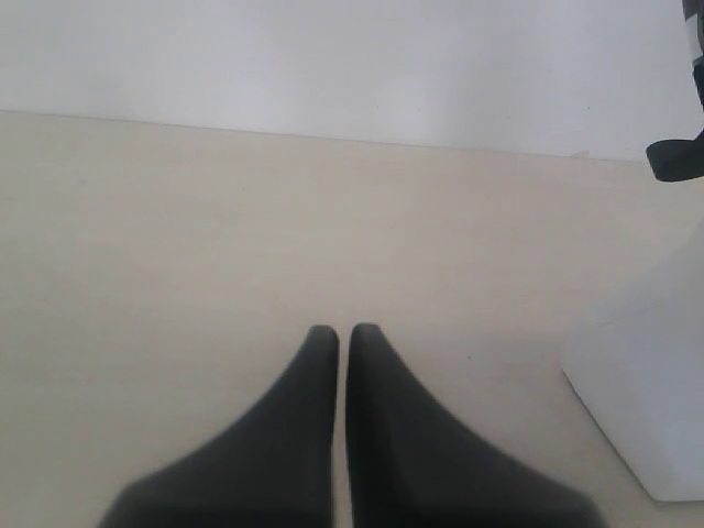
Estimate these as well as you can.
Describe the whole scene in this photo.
A pale, light wood-toned surface fills most of the view, with a plain whitish background behind it. Two dark gripper fingers reach in from the bottom, close together with nothing visible held between them. At the right edge, a white angular object and a black rounded part are only partly in view.
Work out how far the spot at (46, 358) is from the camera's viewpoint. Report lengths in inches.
14.2
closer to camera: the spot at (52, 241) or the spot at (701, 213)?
spot at (52, 241)
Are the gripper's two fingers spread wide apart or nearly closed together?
Nearly closed
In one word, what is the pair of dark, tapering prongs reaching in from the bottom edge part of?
Gripper
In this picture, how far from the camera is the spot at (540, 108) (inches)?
27.5
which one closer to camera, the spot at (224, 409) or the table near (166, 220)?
spot at (224, 409)
